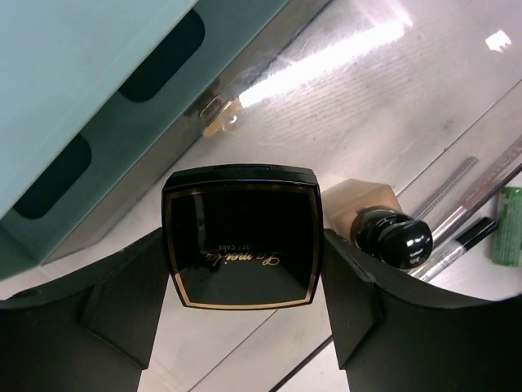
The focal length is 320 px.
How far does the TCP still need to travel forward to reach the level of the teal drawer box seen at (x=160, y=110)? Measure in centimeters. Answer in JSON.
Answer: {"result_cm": 9.2}
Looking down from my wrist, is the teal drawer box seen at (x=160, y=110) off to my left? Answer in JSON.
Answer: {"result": true}
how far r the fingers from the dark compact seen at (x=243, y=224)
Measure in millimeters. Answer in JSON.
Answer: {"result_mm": 22}
